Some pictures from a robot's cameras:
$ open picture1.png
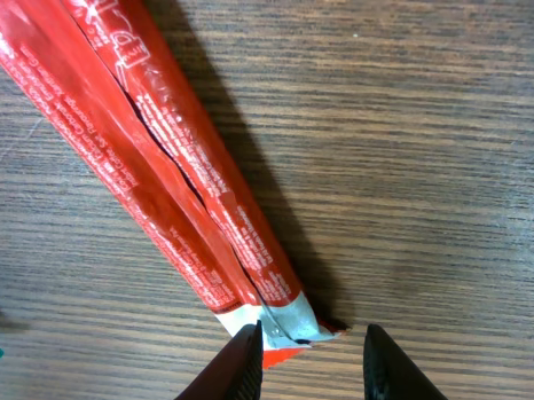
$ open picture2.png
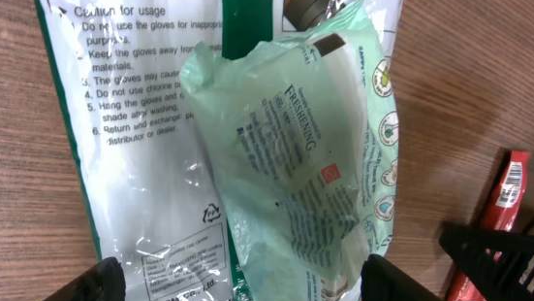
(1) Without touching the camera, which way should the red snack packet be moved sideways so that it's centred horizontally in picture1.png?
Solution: right
